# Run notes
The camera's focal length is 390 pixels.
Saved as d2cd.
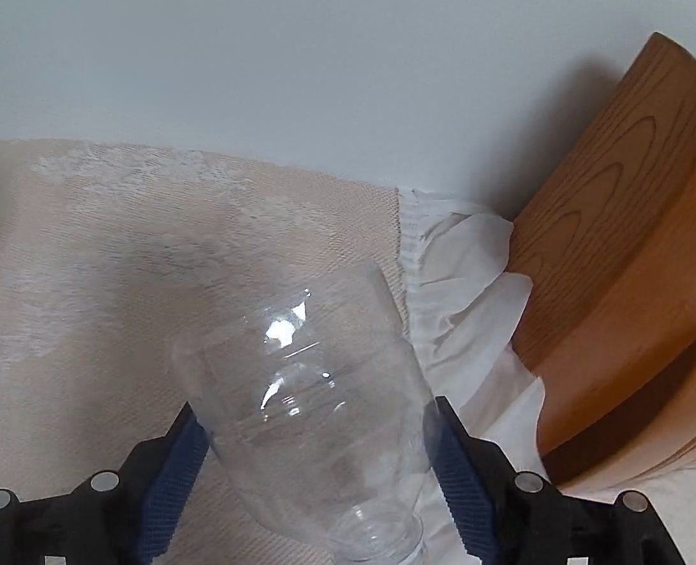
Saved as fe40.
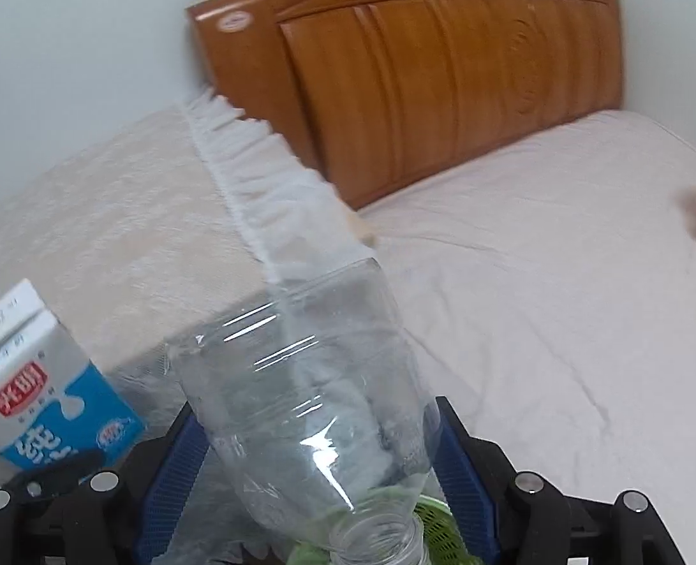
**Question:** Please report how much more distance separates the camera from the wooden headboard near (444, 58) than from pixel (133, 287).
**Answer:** 39.8 cm

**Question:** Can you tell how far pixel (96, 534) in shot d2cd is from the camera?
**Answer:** 5.0 cm

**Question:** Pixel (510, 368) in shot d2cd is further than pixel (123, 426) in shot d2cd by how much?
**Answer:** 5.5 cm

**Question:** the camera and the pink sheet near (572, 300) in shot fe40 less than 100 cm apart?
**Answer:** yes

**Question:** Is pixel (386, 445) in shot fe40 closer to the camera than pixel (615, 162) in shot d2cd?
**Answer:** yes

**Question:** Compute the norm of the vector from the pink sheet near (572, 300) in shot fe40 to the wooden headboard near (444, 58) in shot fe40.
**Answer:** 55.1 cm

